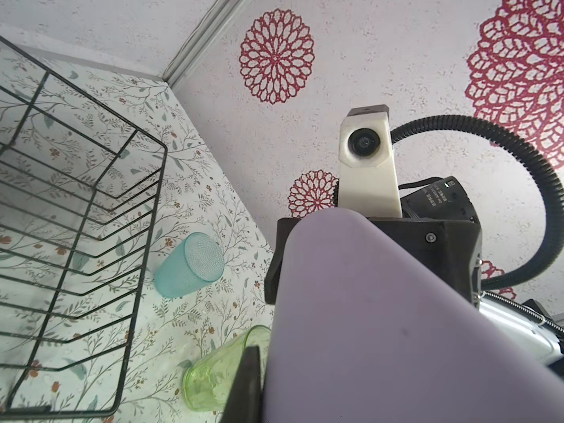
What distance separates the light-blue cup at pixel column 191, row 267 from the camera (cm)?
37.4 cm
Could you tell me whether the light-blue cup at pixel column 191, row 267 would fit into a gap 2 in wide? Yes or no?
no
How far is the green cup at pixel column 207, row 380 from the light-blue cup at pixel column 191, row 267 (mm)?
138 mm
